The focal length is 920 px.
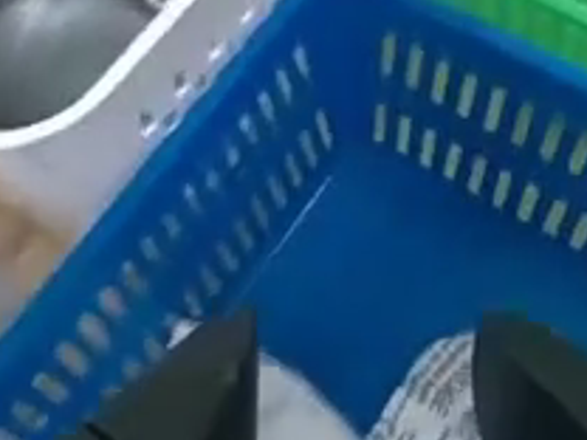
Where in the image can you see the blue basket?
(509,224)

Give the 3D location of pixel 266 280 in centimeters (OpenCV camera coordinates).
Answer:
(-0.7, 1.5, 23.2)

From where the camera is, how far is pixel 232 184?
0.689 feet

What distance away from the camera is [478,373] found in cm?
10.3

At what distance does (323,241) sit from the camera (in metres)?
0.234

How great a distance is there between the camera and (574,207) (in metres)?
0.211

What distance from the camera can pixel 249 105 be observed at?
202mm

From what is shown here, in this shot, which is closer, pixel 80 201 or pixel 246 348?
pixel 246 348

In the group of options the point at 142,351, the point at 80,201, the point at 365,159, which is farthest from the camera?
the point at 365,159

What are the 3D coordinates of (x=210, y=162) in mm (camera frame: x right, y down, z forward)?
(-18, -13, 199)

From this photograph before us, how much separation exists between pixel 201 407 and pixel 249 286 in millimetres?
154

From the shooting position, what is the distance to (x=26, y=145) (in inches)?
6.19

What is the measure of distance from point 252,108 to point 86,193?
44 millimetres

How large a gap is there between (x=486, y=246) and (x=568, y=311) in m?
0.025

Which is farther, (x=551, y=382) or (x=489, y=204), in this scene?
(x=489, y=204)

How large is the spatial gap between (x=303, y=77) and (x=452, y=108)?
0.035 m

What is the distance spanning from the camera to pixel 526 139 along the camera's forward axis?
204 millimetres

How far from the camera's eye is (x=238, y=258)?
0.227 meters
